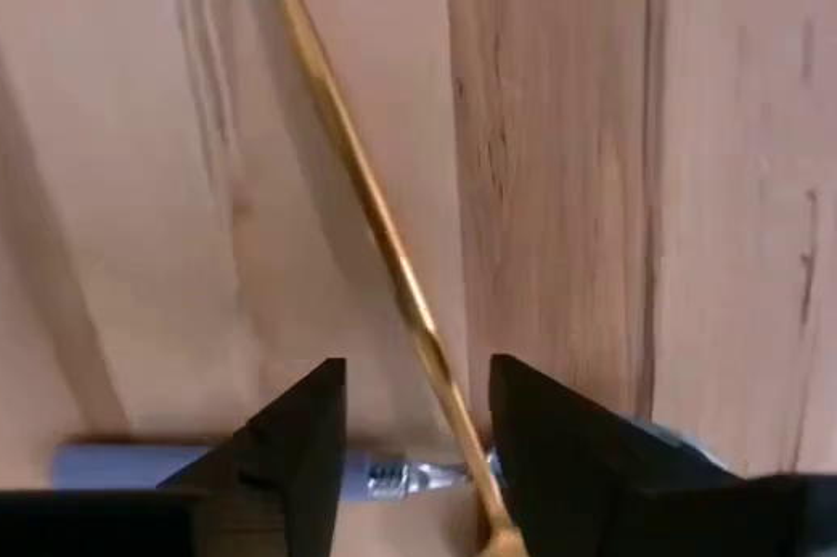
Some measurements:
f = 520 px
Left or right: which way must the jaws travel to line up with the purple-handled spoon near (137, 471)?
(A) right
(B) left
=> (B)
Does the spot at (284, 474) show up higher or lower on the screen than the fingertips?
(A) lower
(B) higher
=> (A)
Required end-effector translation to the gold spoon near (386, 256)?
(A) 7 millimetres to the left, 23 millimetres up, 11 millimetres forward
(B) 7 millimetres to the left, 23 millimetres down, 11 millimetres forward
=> (A)
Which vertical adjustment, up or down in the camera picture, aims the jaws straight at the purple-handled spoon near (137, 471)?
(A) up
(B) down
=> (B)
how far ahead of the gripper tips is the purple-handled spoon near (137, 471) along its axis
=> 10 millimetres
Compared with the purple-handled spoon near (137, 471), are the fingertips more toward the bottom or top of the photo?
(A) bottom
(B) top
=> (B)
